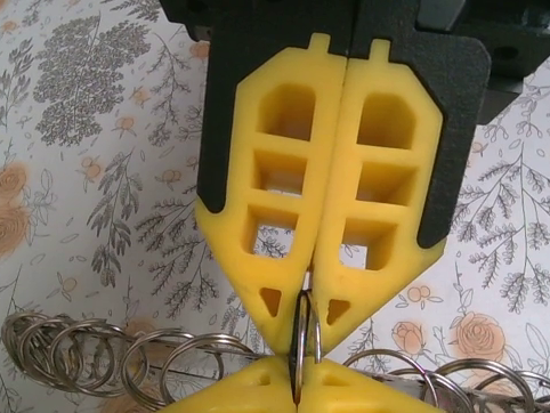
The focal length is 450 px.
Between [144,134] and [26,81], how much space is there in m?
0.138

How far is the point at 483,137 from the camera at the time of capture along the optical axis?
1.006ft

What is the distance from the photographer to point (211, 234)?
3.52 inches

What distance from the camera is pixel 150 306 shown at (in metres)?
0.278

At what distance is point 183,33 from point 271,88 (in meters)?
0.352

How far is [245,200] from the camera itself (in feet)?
0.288

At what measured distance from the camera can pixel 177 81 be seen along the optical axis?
37.3 centimetres

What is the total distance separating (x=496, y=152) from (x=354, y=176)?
10.08 inches

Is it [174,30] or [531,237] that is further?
[174,30]

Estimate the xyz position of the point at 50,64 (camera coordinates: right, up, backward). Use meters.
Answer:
(-0.201, 0.127, -0.405)

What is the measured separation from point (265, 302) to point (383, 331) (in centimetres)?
18.0

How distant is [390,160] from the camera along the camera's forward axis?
0.084 meters

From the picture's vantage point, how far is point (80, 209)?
1.056ft

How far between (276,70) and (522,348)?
0.750ft

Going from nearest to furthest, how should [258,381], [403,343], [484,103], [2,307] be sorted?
[258,381]
[484,103]
[403,343]
[2,307]

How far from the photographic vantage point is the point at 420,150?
0.084 meters

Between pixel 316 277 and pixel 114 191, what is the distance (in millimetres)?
269

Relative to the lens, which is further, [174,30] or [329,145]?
[174,30]

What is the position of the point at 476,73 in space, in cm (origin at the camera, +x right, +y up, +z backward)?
(3.7, 2.4, -8.1)

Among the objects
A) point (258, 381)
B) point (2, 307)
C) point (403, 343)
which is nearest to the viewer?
point (258, 381)

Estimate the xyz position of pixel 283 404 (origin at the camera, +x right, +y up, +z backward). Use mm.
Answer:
(1, -32, -70)

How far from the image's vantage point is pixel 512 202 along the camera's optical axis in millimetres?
280

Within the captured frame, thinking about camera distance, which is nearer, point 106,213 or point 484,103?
point 484,103
